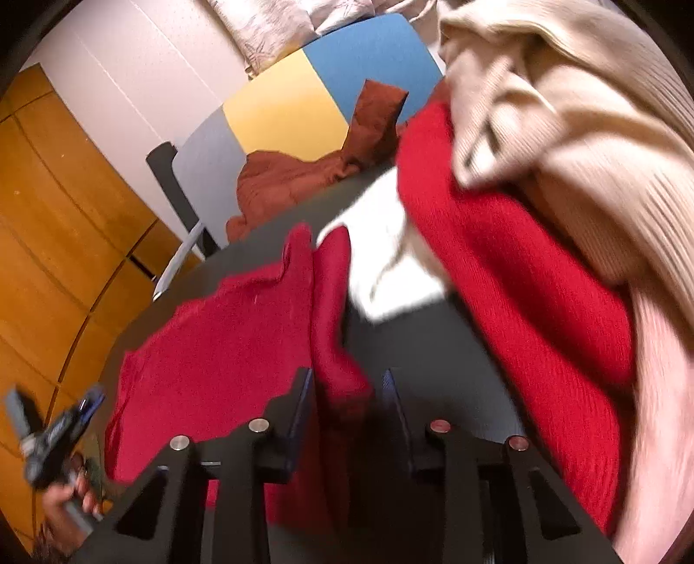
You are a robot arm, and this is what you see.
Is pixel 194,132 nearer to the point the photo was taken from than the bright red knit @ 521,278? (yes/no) No.
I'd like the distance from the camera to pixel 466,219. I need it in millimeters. About 139 mm.
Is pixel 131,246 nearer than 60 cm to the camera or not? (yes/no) No.
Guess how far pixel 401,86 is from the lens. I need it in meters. About 0.643 m.
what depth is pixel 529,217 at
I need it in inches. About 4.3 in.
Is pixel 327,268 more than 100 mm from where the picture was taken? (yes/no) Yes.
